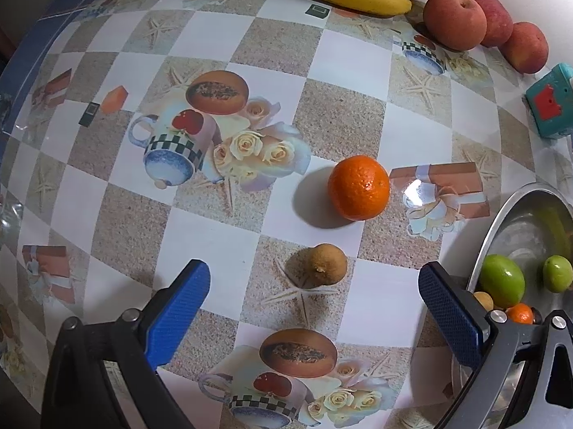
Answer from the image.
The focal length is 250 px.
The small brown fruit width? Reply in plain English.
roughly 23 mm

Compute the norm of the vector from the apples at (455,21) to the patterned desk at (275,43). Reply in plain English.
Just about 183 mm.

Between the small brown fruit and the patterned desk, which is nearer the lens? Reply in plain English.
Should be the small brown fruit.

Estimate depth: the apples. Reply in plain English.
Its depth is about 182 mm.

